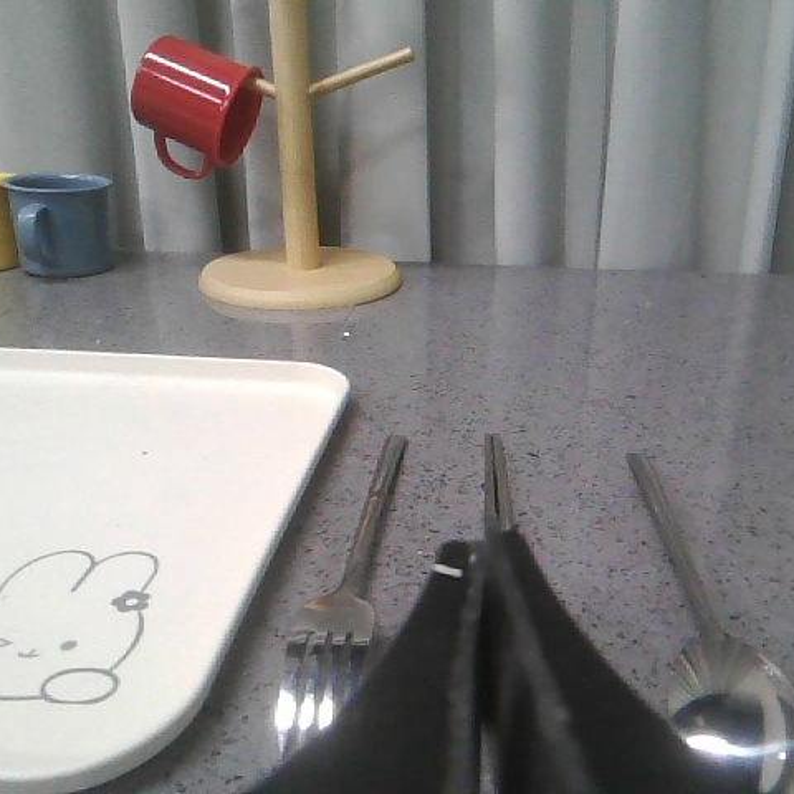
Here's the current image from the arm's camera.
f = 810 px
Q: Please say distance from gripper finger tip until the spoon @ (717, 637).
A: roughly 16.7 centimetres
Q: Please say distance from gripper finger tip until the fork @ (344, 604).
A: roughly 16.3 centimetres
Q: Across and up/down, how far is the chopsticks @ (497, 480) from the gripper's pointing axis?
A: right by 0.6 centimetres, down by 9.1 centimetres
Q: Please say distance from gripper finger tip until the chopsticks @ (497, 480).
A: roughly 22.8 centimetres
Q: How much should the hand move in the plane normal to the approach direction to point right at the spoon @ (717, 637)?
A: right by 7.3 centimetres, down by 9.6 centimetres
